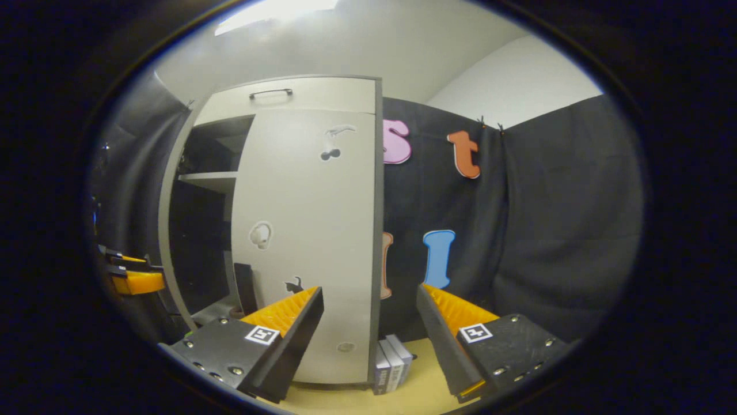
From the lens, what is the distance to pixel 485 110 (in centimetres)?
95.6

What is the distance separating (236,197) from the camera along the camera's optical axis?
27.2 centimetres

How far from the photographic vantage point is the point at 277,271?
0.272 m

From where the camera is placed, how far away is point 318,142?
31.2 centimetres

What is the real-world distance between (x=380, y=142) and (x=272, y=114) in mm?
249

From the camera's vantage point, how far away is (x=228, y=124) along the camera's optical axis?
0.304m

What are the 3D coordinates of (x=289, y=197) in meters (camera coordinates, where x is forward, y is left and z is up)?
(0.292, 0.135, 0.028)

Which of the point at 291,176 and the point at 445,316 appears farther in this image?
the point at 291,176

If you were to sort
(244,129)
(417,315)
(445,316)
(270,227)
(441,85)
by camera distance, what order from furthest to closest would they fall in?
(441,85) > (417,315) > (244,129) > (270,227) > (445,316)

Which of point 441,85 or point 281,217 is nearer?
point 281,217

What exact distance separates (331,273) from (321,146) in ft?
0.840

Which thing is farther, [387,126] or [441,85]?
[441,85]

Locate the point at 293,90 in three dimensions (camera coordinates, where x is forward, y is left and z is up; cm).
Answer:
(33.1, 18.5, 33.5)

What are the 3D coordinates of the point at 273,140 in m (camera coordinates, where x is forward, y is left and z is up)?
(0.297, 0.185, 0.156)

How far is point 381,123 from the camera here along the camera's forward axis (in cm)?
35.0

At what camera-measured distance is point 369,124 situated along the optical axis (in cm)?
34.0

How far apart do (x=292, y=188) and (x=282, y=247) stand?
11.5cm

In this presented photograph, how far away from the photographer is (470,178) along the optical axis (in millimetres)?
724

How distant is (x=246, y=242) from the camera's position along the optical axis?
10.46 inches

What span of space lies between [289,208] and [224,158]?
47.0 cm

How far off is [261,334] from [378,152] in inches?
13.74

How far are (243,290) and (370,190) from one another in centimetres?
29.8

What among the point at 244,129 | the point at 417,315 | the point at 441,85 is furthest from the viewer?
the point at 441,85
